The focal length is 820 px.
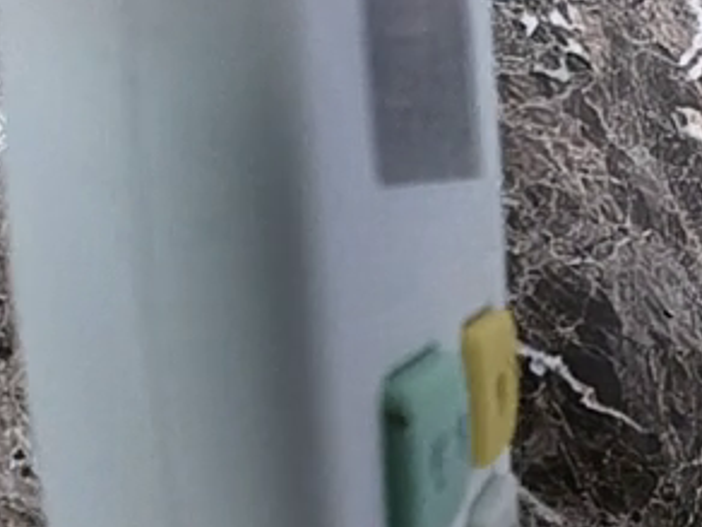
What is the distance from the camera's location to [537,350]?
208 millimetres

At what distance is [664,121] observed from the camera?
0.239 meters

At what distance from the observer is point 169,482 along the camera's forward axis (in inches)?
2.12

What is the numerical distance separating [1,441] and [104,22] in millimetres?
141

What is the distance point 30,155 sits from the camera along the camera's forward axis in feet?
0.169

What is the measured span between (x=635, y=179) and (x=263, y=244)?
0.659ft

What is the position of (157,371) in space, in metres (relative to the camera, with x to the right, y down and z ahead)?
(-0.013, 0.007, 0.053)

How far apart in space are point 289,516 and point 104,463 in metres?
0.013

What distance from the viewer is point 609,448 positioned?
209mm

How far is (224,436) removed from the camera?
53 millimetres

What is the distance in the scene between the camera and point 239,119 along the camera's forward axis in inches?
2.00

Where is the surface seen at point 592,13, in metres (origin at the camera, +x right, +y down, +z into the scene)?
(0.075, -0.078, 0.241)

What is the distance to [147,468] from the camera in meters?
0.054

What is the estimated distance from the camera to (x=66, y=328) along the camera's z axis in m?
0.053

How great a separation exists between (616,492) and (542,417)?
31 millimetres

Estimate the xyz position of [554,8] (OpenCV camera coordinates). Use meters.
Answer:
(0.061, -0.077, 0.236)

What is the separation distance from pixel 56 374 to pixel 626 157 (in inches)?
8.17

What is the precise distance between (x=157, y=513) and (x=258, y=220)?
0.021 meters
